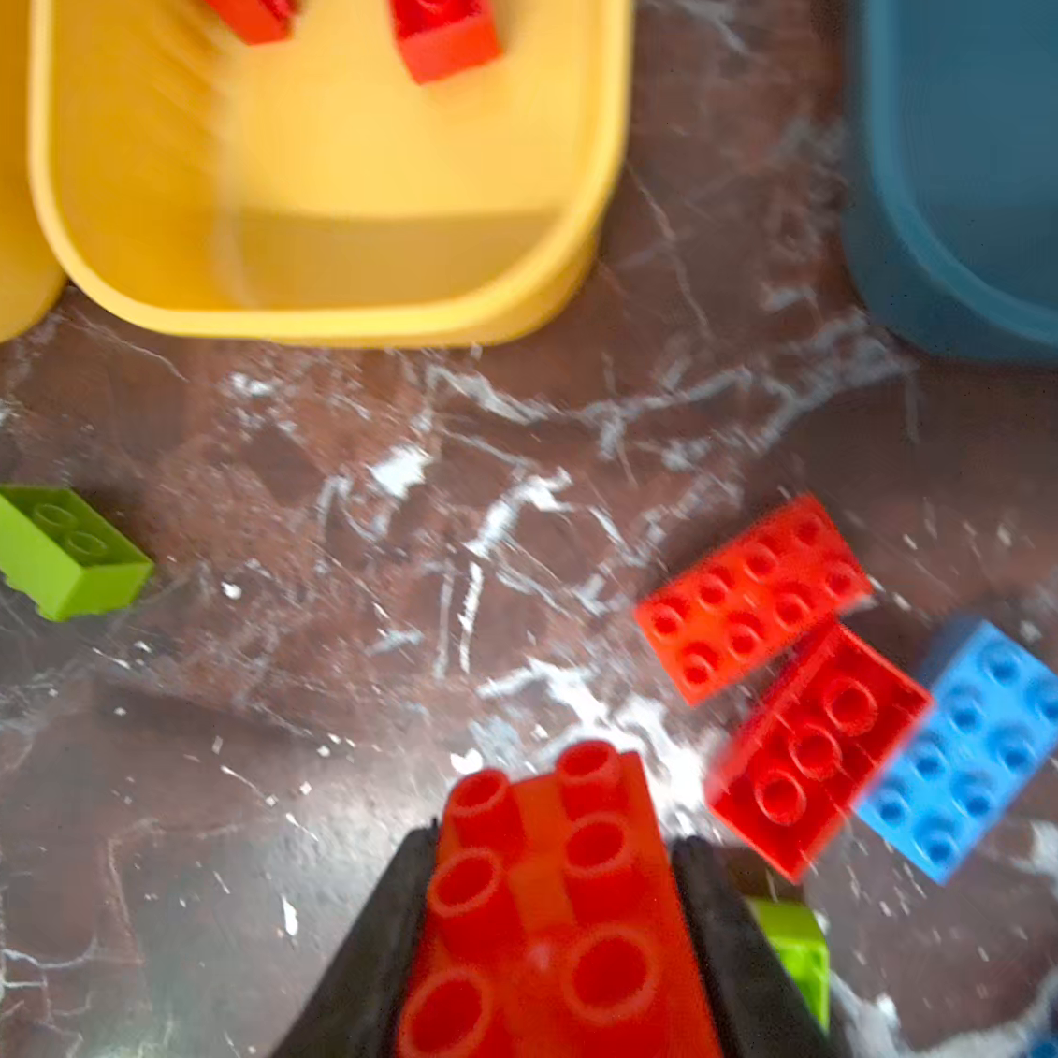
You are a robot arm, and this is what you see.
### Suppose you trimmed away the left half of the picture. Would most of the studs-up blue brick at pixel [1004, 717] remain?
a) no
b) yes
b) yes

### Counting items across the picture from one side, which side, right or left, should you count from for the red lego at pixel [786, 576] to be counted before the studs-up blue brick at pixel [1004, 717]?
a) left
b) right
a) left

